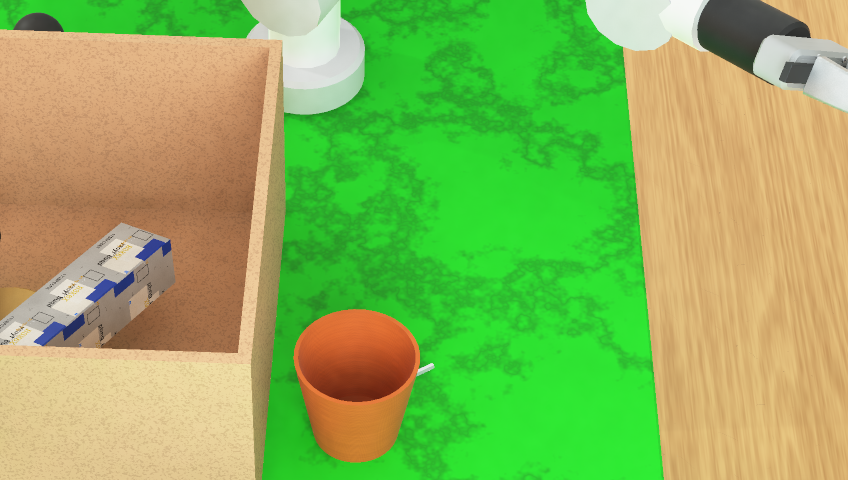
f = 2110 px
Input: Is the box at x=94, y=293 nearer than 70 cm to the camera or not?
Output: No.
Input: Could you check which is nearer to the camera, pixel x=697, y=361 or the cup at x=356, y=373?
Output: The cup at x=356, y=373.
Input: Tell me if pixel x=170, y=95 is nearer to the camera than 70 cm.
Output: No.
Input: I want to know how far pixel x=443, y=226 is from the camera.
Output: Roughly 160 cm.
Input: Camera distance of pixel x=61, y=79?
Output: Roughly 151 cm.
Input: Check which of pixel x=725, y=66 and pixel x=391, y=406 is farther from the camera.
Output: Pixel x=725, y=66.
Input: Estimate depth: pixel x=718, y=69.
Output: Roughly 288 cm.
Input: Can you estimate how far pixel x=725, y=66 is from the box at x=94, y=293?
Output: Roughly 161 cm.
